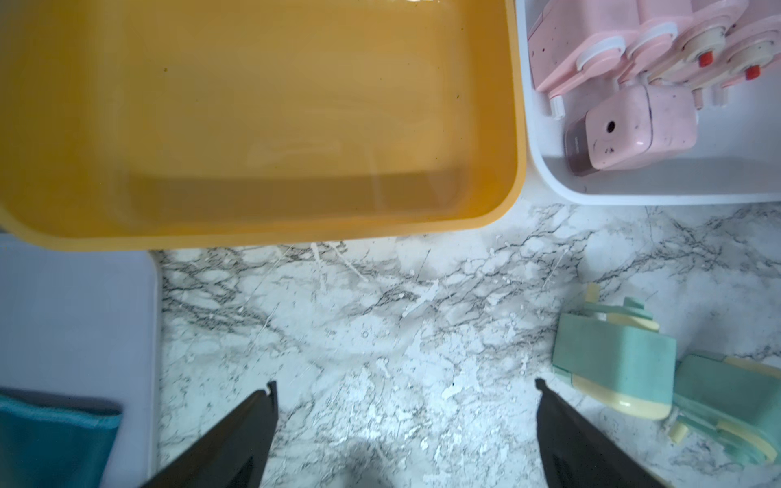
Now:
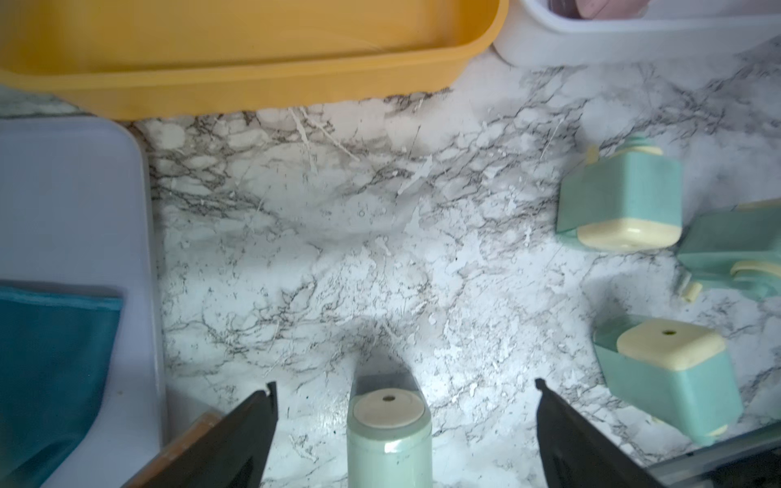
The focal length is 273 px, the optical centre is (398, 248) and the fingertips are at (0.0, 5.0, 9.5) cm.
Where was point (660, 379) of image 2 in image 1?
out of view
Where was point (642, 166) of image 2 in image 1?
[639, 342]
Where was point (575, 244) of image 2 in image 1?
[569, 379]
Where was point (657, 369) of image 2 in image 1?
out of view
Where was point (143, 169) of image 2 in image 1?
[157, 287]
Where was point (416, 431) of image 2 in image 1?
out of view
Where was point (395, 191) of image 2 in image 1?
[399, 313]
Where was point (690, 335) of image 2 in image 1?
out of view
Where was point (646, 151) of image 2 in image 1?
[643, 325]
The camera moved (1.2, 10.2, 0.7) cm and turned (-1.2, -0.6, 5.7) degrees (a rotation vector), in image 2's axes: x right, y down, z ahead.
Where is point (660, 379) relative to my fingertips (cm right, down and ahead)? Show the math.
Same point in image 1: out of view, so can't triangulate
Depth by eye ≈ 20.7 cm
Right of the camera ≈ 19.9 cm
Down from the camera ≈ 9.3 cm
From the fingertips = (right, down, depth) - fingertips = (19.9, 9.3, 20.7) - (0.0, 5.0, 9.5) = (19.9, 4.3, 11.2) cm
If I closed now, would that point be between the fingertips? no
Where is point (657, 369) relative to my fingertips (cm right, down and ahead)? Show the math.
Same point in image 1: out of view, so can't triangulate
Depth by eye ≈ 20.7 cm
Right of the camera ≈ 19.7 cm
Down from the camera ≈ 8.6 cm
From the fingertips = (right, down, depth) - fingertips = (19.7, 8.6, 20.7) - (0.0, 5.0, 9.5) = (19.7, 3.6, 11.2) cm
If I closed now, would that point be between the fingertips? no
